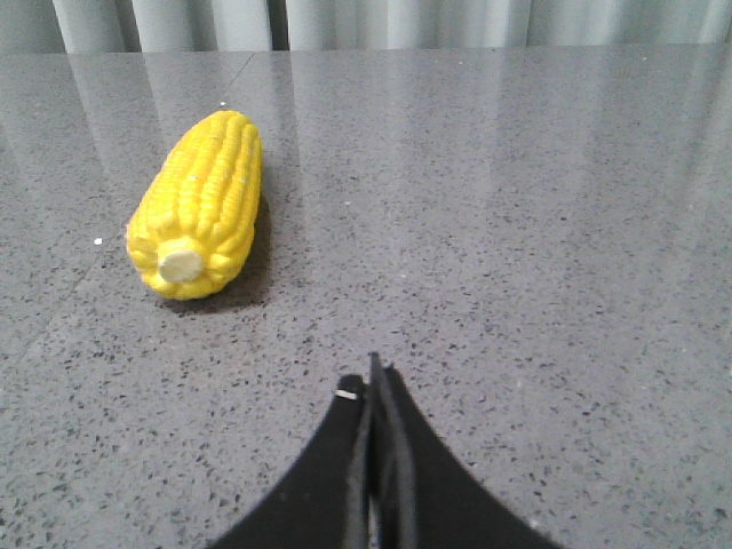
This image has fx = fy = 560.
gripper-frame up/down to the corn @ (191, 223):
7 mm up.
TCP advance needed to reach the corn @ (191, 223):
112 mm.
the corn @ (191, 223) lateral offset from jaws:
70 mm left.
